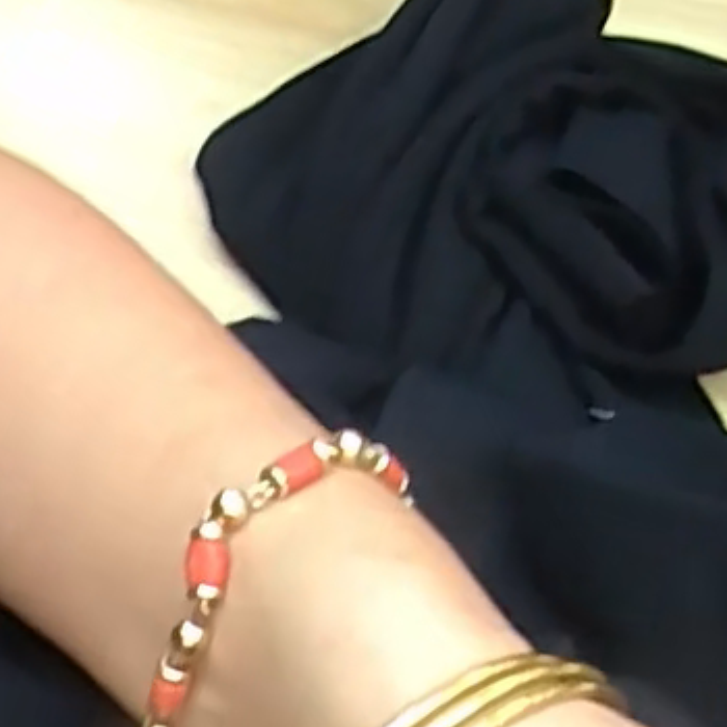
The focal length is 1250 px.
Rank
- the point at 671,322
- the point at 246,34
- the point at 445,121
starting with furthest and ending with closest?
the point at 246,34
the point at 445,121
the point at 671,322

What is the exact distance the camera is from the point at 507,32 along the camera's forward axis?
34.8cm

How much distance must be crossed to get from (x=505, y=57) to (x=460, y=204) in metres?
0.052

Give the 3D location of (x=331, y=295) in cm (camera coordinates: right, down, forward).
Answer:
(-0.9, -1.9, 34.3)

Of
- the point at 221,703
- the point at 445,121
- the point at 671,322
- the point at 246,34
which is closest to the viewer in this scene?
the point at 221,703

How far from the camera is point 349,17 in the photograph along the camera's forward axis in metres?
0.436

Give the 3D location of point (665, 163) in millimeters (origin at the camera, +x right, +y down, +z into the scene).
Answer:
(86, -57, 350)

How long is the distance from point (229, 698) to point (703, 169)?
0.731 ft

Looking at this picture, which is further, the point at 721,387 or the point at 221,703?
the point at 721,387

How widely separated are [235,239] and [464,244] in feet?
0.255

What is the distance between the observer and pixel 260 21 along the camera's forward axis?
0.434 m

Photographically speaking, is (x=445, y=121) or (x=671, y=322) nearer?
(x=671, y=322)

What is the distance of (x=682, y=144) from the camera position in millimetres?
350

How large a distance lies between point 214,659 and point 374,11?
11.57 inches

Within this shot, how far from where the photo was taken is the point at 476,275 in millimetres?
323

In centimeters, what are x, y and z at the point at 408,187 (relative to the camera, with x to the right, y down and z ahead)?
(1.2, -4.8, 34.1)

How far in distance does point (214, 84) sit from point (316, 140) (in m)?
0.068

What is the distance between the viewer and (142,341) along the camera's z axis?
0.235 metres

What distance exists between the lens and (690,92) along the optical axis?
1.153ft

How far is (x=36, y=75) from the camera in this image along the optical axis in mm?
425

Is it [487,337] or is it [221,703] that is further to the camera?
[487,337]

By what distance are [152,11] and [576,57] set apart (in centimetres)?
16.4

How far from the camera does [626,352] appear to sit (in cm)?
30.8
